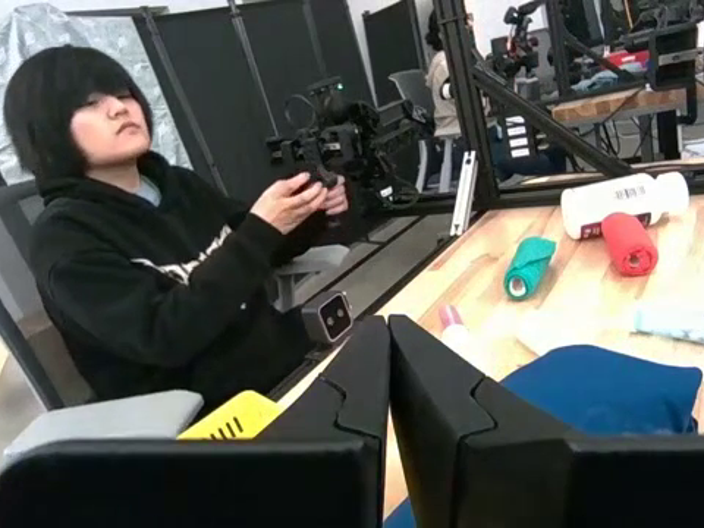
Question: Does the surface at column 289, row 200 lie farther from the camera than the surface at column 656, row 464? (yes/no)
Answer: yes

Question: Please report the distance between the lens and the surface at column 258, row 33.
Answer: approx. 2921 mm

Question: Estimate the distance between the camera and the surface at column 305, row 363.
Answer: approx. 537 mm

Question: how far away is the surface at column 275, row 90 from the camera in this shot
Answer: approx. 3028 mm

